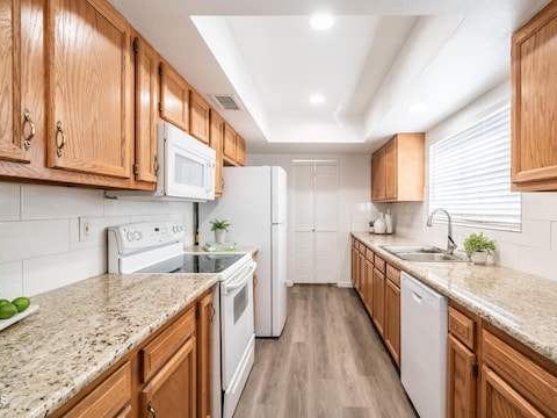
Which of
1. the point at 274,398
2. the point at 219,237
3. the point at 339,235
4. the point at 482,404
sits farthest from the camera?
the point at 339,235

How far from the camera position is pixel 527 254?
1579mm

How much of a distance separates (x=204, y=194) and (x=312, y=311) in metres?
2.12

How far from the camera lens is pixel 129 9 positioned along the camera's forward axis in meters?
1.37

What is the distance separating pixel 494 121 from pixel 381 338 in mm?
2119

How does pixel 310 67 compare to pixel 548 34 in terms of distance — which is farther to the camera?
pixel 310 67

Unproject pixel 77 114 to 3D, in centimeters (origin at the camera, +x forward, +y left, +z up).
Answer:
(117, 74, 35)

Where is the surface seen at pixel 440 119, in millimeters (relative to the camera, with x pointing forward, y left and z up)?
(2647, -1579, 872)

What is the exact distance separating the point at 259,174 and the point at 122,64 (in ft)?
5.29

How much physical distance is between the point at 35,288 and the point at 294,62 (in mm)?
2263

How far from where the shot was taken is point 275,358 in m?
2.50

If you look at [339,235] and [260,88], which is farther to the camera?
[339,235]

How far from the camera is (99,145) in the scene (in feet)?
4.23

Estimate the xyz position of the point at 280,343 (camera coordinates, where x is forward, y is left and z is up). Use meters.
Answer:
(2.76, -0.03, -1.28)

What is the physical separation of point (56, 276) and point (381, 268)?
2281mm

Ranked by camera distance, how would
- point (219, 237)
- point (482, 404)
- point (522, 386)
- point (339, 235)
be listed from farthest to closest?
point (339, 235), point (219, 237), point (482, 404), point (522, 386)

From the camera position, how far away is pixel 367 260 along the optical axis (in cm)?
325

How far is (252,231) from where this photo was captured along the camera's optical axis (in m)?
2.93

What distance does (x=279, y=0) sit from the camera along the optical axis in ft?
4.08

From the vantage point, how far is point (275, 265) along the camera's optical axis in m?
2.89

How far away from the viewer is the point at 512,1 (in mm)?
1107

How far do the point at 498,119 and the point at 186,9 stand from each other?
6.71 feet

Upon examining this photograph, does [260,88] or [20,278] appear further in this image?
[260,88]
